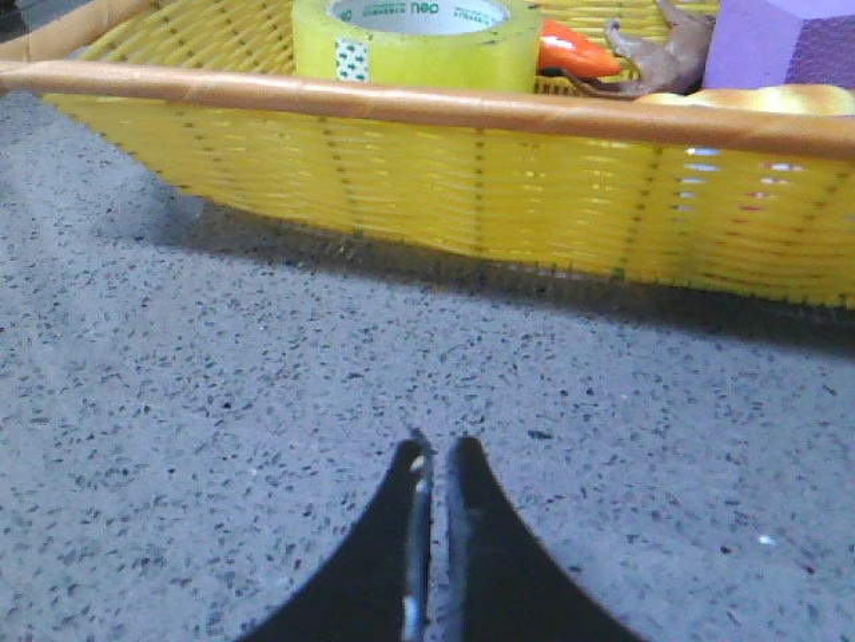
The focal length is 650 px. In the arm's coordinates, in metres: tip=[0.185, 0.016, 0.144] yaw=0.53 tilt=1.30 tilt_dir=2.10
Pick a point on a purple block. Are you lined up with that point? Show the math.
Purple block: at (770, 43)
Where the gripper would land if lowered straight down: (439, 602)
Offset right in the picture ≈ 0.151 m
Offset up in the picture ≈ 0.216 m
Picture right, in the arm's axes = (cos(yaw), sin(yaw)) = (cos(0.53), sin(0.53)) = (0.863, 0.506)
Picture up, in the arm's axes = (-sin(yaw), cos(yaw)) = (-0.506, 0.863)
Move = offset right * picture right + offset up * picture up = 0.151 * (0.863, 0.506) + 0.216 * (-0.506, 0.863) = (0.021, 0.263) m
Goal = tip + move = (0.185, 0.016) + (0.021, 0.263) = (0.206, 0.279) m
Length of the move = sqrt(0.021^2 + 0.263^2) = 0.264 m
Lined up (within 0.02 m)? 0.264 >= 0.02, so no
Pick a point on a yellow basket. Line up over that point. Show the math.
Yellow basket: at (711, 199)
Where the gripper would land if lowered straight down: (439, 602)
Offset right in the picture ≈ 0.076 m
Offset up in the picture ≈ 0.080 m
Picture right, in the arm's axes = (cos(yaw), sin(yaw)) = (cos(0.53), sin(0.53)) = (0.863, 0.506)
Picture up, in the arm's axes = (-sin(yaw), cos(yaw)) = (-0.506, 0.863)
Move = offset right * picture right + offset up * picture up = 0.076 * (0.863, 0.506) + 0.080 * (-0.506, 0.863) = (0.025, 0.107) m
Goal = tip + move = (0.185, 0.016) + (0.025, 0.107) = (0.210, 0.123) m
Length of the move = sqrt(0.025^2 + 0.107^2) = 0.110 m
Lined up already (within 0.02 m)? 0.110 >= 0.02, so no
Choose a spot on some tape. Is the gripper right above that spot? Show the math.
Tape: at (417, 43)
Where the gripper would land if lowered straight down: (439, 602)
Offset right in the picture ≈ -0.001 m
Offset up in the picture ≈ 0.186 m
Picture right, in the arm's axes = (cos(yaw), sin(yaw)) = (cos(0.53), sin(0.53)) = (0.863, 0.506)
Picture up, in the arm's axes = (-sin(yaw), cos(yaw)) = (-0.506, 0.863)
Move = offset right * picture right + offset up * picture up = -0.001 * (0.863, 0.506) + 0.186 * (-0.506, 0.863) = (-0.095, 0.160) m
Goal = tip + move = (0.185, 0.016) + (-0.095, 0.160) = (0.090, 0.176) m
Length of the move = sqrt((-0.095)^2 + 0.160^2) = 0.186 m
Lined up (within 0.02 m)? 0.186 >= 0.02, so no
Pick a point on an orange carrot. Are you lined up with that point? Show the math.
Orange carrot: at (565, 50)
Where the gripper would land if lowered straight down: (439, 602)
Offset right in the picture ≈ 0.076 m
Offset up in the picture ≈ 0.273 m
Picture right, in the arm's axes = (cos(yaw), sin(yaw)) = (cos(0.53), sin(0.53)) = (0.863, 0.506)
Picture up, in the arm's axes = (-sin(yaw), cos(yaw)) = (-0.506, 0.863)
Move = offset right * picture right + offset up * picture up = 0.076 * (0.863, 0.506) + 0.273 * (-0.506, 0.863) = (-0.073, 0.274) m
Goal = tip + move = (0.185, 0.016) + (-0.073, 0.274) = (0.112, 0.290) m
Length of the move = sqrt((-0.073)^2 + 0.274^2) = 0.284 m
Lined up (within 0.02 m)? 0.284 >= 0.02, so no
